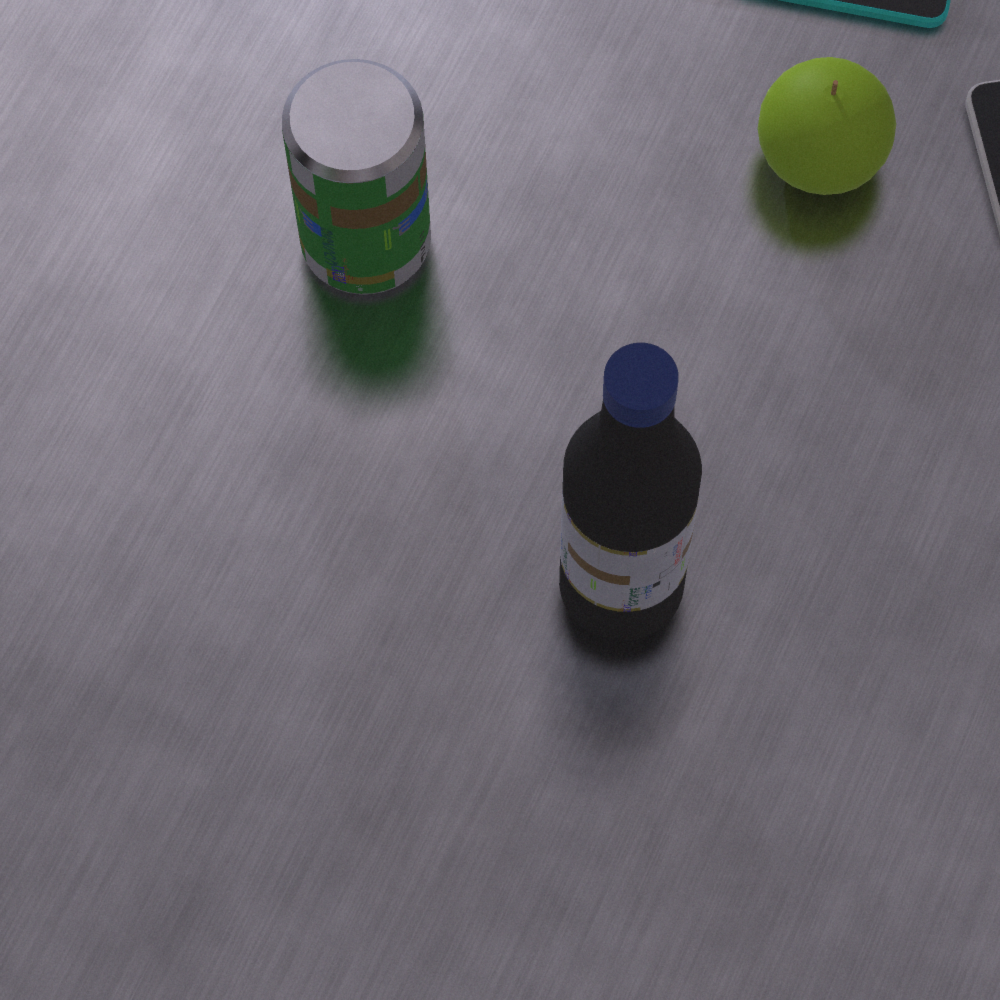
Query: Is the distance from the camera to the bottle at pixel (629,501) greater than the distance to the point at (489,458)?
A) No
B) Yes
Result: A
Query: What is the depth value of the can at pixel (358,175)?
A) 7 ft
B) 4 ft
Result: B
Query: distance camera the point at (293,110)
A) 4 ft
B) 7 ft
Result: A
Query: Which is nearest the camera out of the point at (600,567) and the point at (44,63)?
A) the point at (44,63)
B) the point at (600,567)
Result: B
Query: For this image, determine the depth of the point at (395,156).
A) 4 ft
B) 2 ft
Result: A
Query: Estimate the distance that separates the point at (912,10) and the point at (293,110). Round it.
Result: 1 ft
